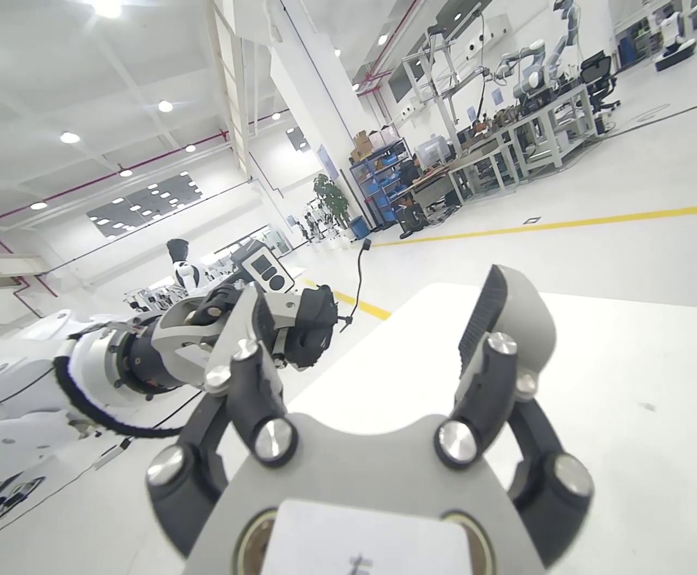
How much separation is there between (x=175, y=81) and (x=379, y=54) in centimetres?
487.2

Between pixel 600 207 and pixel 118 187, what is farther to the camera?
pixel 118 187

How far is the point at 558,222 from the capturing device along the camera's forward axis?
2.12 metres

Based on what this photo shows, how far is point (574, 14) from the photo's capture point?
10.062 feet

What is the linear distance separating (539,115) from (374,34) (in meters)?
4.84

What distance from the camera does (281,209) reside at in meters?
7.37

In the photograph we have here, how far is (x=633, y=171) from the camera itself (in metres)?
2.21

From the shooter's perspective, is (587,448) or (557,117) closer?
(587,448)

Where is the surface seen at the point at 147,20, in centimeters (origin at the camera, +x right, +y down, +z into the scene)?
(-349.2, -389.5, 377.9)

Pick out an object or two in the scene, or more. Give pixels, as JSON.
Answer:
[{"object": "zip tie", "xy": [366, 245]}]

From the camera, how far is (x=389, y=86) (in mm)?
6666

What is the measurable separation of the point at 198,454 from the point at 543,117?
14.144ft

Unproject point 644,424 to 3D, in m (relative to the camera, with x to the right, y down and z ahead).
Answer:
(0.288, 0.164, 0.253)

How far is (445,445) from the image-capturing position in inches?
2.17

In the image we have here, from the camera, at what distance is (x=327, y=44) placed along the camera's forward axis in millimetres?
4649

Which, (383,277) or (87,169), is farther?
(87,169)

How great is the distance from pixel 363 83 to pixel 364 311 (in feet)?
22.95

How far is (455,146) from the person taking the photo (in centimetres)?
420.1
